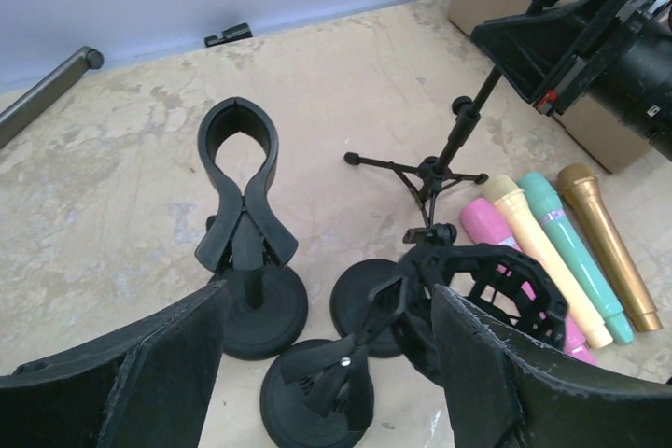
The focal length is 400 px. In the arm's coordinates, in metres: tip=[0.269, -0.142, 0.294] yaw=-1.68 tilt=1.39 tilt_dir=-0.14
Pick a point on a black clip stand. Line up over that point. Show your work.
Black clip stand: at (245, 249)
Going straight down, the gripper lands at: (301, 398)
Error right in the picture ≈ -0.040 m
Error up in the picture ≈ 0.044 m
Picture right, in the arm's axes = (cos(yaw), sin(yaw)) = (cos(-1.68), sin(-1.68)) = (-0.109, -0.994)
Picture up, in the arm's axes = (-sin(yaw), cos(yaw)) = (0.994, -0.109)
Move = error right · picture right + error up · picture up = -0.040 · (-0.109, -0.994) + 0.044 · (0.994, -0.109) = (0.048, 0.035) m
Target = tip + move = (0.269, -0.142) + (0.048, 0.035) = (0.317, -0.107) m
Distance to move = √(0.048² + 0.035²) = 0.059 m
Lined up already (within 0.02 m)? 0.059 ≥ 0.02, so no
